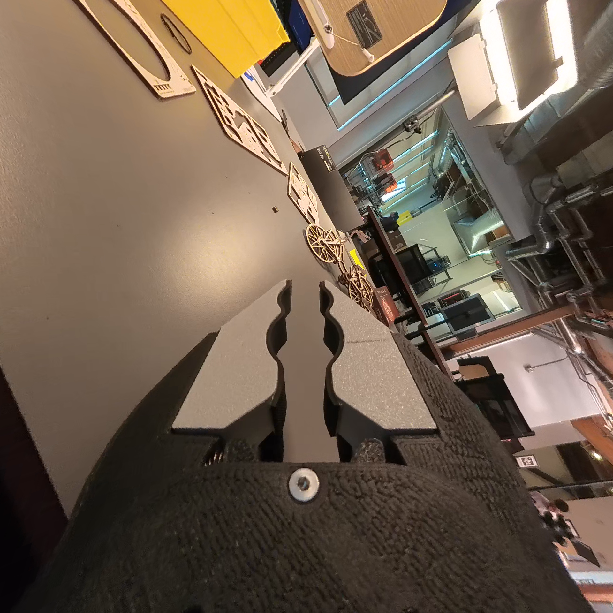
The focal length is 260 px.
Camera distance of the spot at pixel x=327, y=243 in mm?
about 399mm
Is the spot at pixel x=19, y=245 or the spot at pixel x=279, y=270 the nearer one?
the spot at pixel x=19, y=245
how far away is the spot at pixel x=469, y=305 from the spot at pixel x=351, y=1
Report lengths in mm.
about 2063mm
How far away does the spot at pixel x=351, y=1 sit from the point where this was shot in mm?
about 463mm
